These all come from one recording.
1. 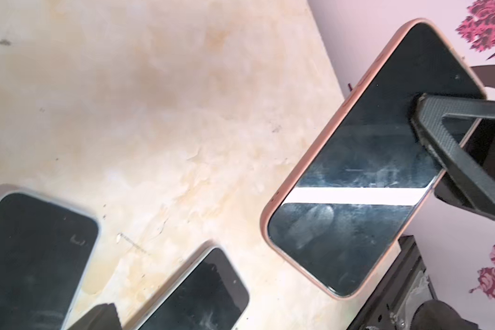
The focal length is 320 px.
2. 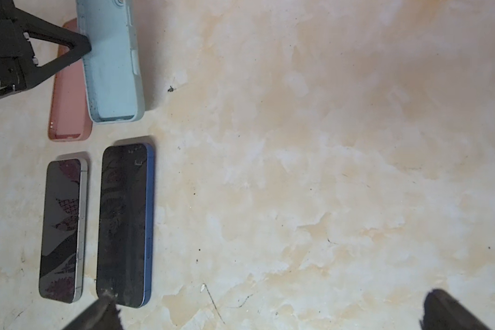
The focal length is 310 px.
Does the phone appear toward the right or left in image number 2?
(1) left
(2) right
(1)
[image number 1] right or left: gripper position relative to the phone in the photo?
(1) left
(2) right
(1)
